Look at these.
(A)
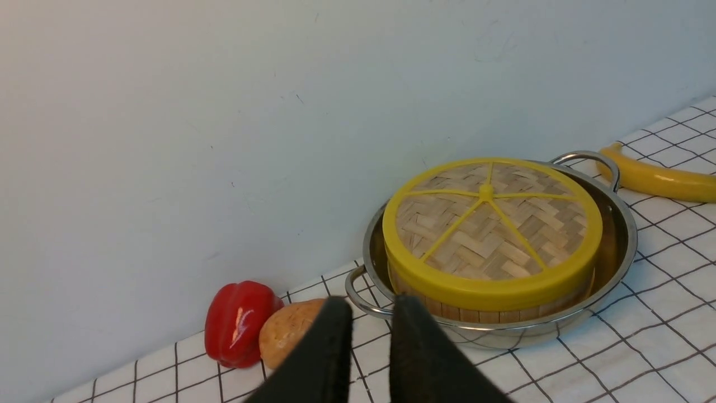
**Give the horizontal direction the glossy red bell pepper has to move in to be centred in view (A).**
right

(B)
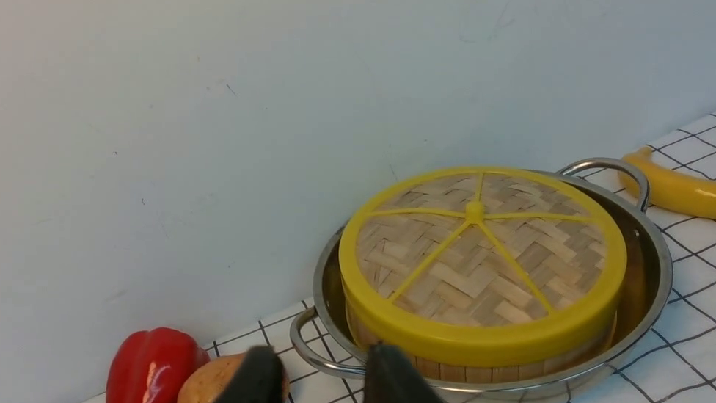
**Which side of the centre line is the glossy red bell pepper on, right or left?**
left

